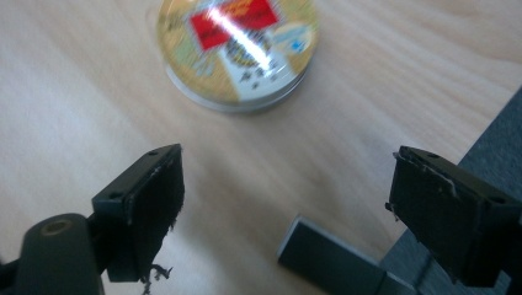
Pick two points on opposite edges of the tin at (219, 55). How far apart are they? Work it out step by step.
Real size ≈ 6.3 cm
Endpoints: (163, 55), (312, 55)
Apparent size = 312 − 163 = 149 px
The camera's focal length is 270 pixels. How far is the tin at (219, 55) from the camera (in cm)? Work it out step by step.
Distance = focal length × real size / apparent size = 270 × 6.3 / 149 = 11.4 cm
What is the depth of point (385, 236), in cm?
12.4
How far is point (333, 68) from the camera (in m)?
0.140
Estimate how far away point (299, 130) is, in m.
0.133
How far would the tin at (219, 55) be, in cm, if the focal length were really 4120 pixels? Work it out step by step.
Distance = focal length × real size / apparent size = 4120 × 6.3 / 149 = 174.2 cm
